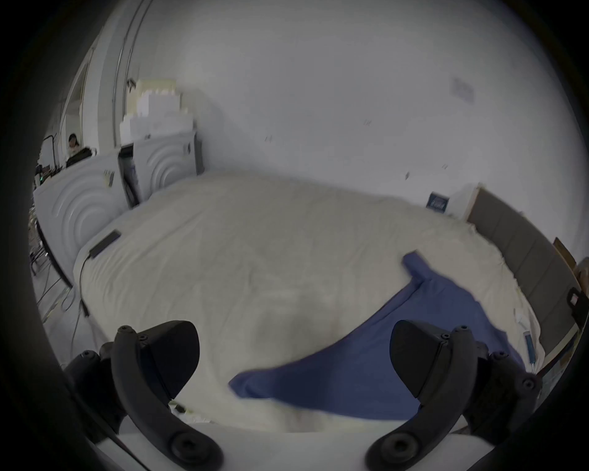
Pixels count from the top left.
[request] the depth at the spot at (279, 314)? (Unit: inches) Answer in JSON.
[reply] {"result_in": 12.7}
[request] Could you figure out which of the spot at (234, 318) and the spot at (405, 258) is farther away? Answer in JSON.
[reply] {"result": "spot at (405, 258)"}
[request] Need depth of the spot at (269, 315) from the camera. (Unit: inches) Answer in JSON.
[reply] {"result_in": 12.5}
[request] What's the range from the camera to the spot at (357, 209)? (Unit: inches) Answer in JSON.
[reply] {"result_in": 30.3}
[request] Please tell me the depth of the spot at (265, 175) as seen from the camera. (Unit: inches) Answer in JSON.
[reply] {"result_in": 43.5}
